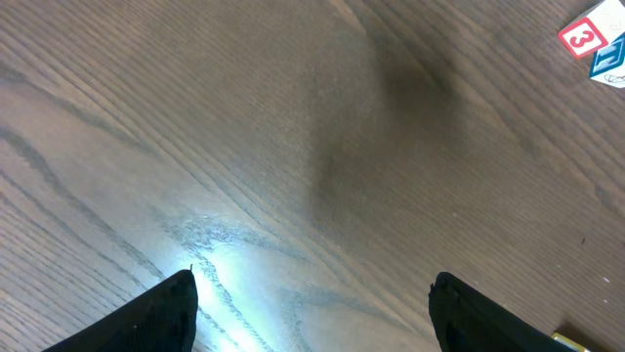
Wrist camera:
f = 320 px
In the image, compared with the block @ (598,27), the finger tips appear lower.
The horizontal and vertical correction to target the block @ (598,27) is 23 centimeters right and 7 centimeters up.
